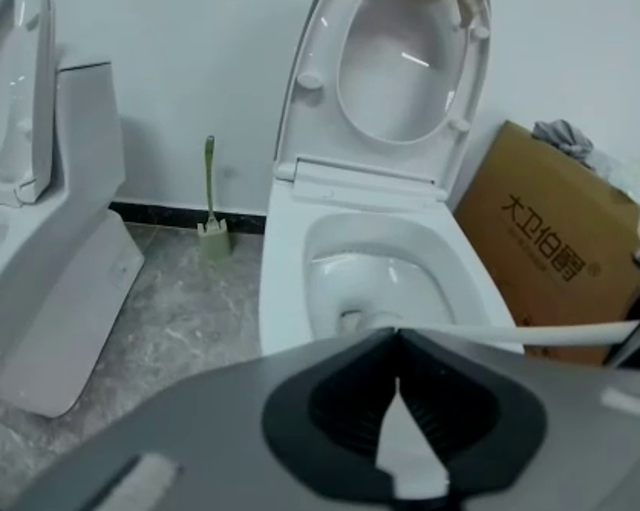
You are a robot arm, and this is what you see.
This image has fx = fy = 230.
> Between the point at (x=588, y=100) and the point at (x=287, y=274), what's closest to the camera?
the point at (x=287, y=274)
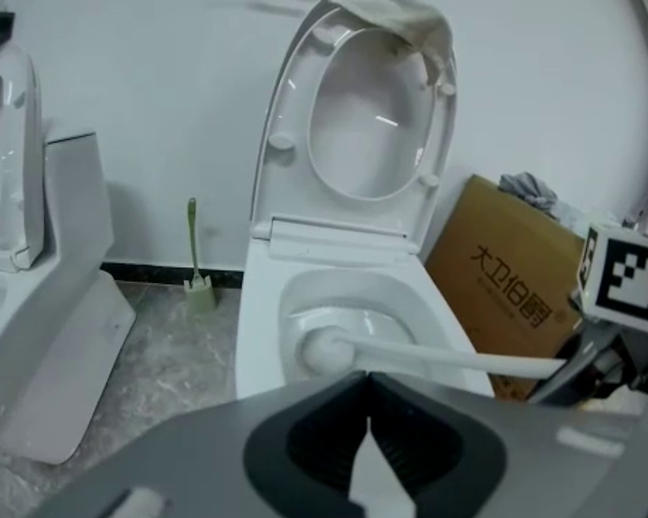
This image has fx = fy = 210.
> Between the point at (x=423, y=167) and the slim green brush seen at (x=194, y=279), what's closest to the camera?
the point at (x=423, y=167)
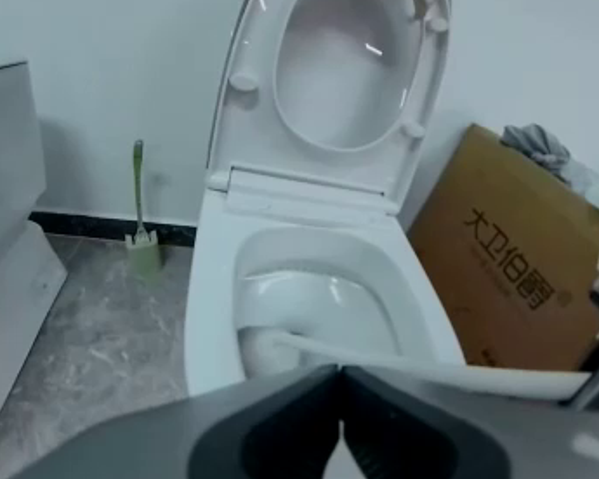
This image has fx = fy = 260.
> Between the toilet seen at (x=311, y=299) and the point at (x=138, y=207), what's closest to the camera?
the toilet seen at (x=311, y=299)
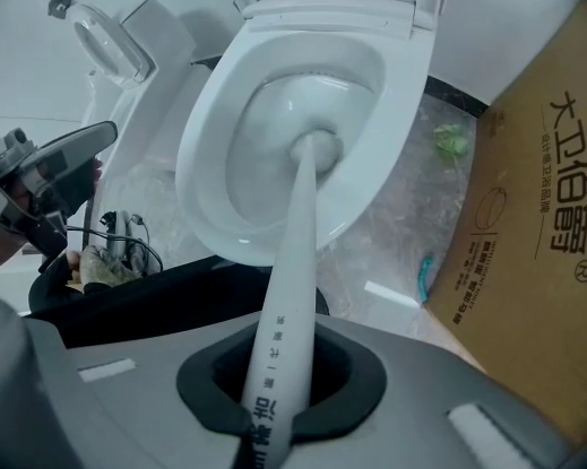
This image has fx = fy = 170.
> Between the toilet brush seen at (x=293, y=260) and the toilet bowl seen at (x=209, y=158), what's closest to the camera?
the toilet brush
